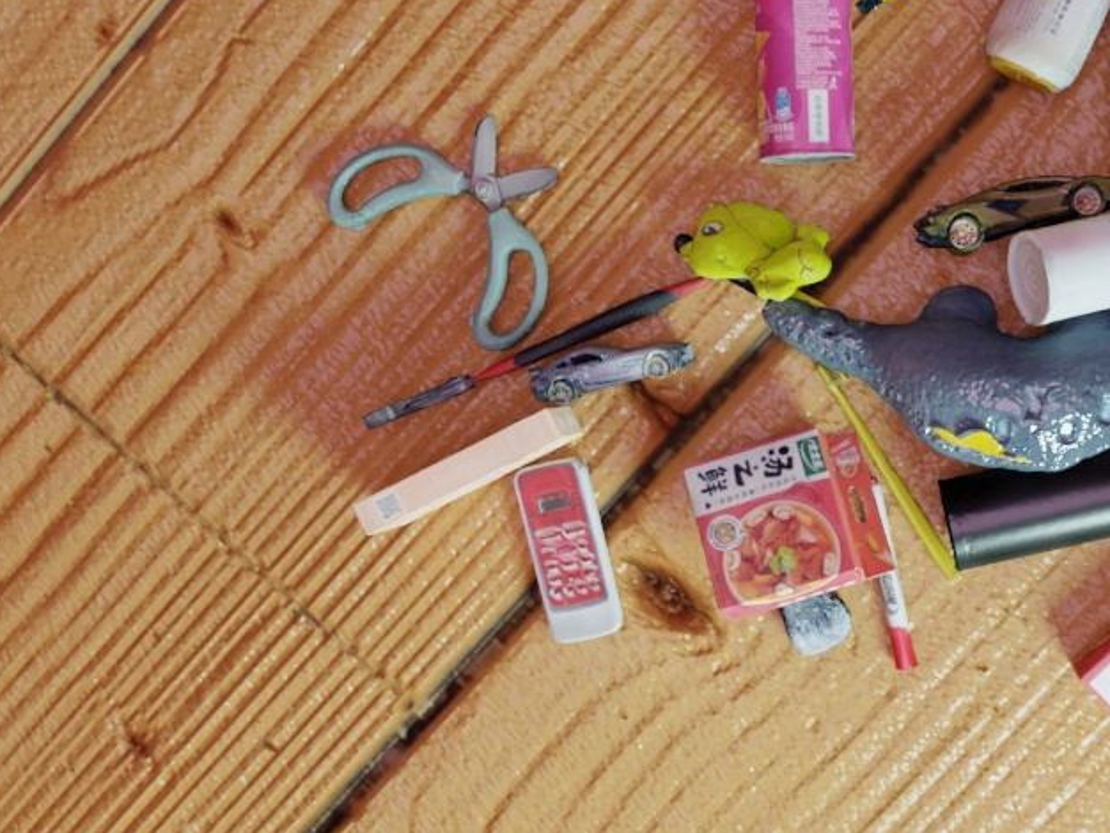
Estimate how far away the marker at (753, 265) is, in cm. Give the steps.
Opposite edges: (677, 253), (830, 256)
Physical size across the line of sight ~ 11.0 cm
Apparent size = sqrt((830 - 677)**2 + (256 - 253)**2) = 153 px
Focal length ~ 1630 px
Depth = focal length * physical size / apparent size = 1630 * 11.0 / 153 = 117.2 cm
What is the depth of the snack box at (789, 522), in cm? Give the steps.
Opposite edges: (699, 538), (877, 485)
Physical size across the line of sight ~ 13.3 cm
Apparent size = sqrt((877 - 699)**2 + (538 - 485)**2) = 186 px
Depth = focal length * physical size / apparent size = 1630 * 13.3 / 186 = 116.6 cm
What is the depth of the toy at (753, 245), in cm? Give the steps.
Opposite edges: (694, 229), (829, 275)
Physical size across the line of sight ~ 10.1 cm
Apparent size = sqrt((829 - 694)**2 + (275 - 229)**2) = 143 px
Depth = focal length * physical size / apparent size = 1630 * 10.1 / 143 = 115.1 cm
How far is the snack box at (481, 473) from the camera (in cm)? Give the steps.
Opposite edges: (359, 524), (575, 417)
Physical size across the line of sight ~ 17.3 cm
Apparent size = sqrt((575 - 359)**2 + (524 - 417)**2) = 241 px
Depth = focal length * physical size / apparent size = 1630 * 17.3 / 241 = 117.0 cm
